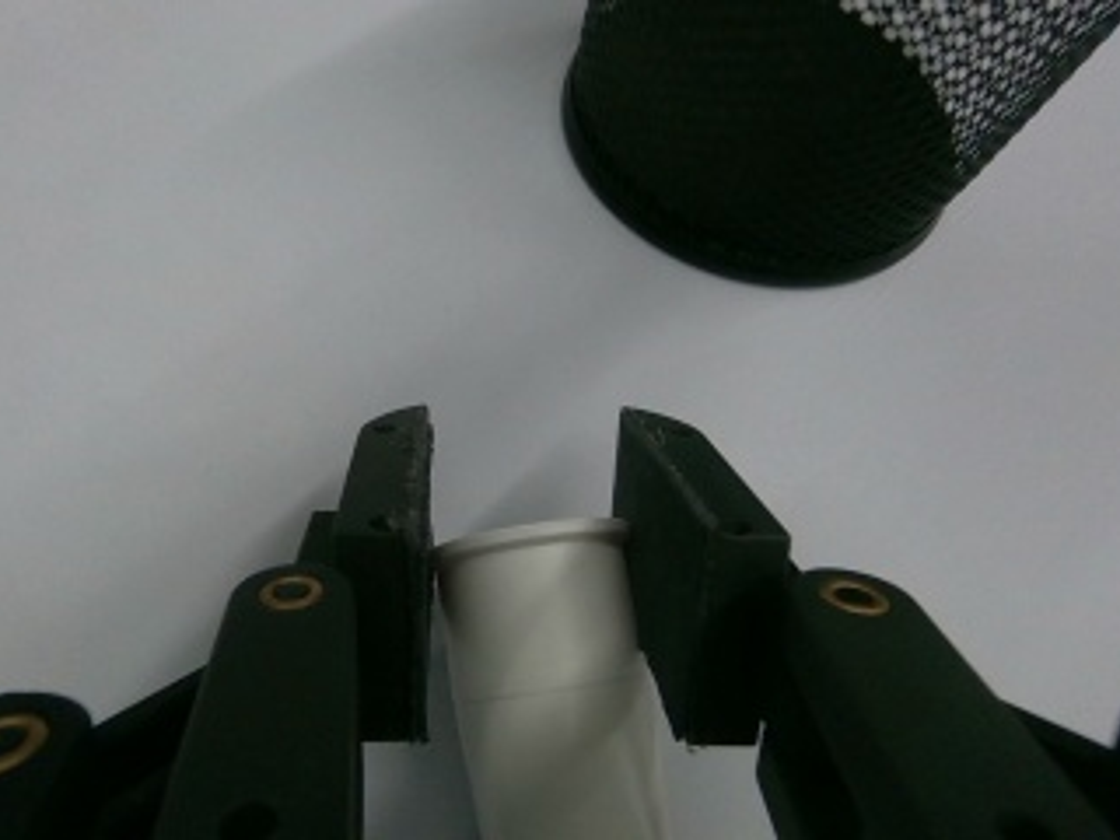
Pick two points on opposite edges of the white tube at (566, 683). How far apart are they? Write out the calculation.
Actual span ~ 2.1 cm
Edge pixels: (455, 696), (646, 675)
Span in the image = sqrt((646 - 455)**2 + (696 - 675)**2) = 192 px
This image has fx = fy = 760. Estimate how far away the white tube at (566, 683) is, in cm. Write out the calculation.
Distance from the camera = focal length * actual span / span in the image = 760 * 2.1 / 192 = 8.3 cm
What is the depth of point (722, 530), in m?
0.071
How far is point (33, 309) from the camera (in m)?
0.137
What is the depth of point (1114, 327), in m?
0.149
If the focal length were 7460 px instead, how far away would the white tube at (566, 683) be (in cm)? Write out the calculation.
Distance from the camera = focal length * actual span / span in the image = 7460 * 2.1 / 192 = 81.6 cm
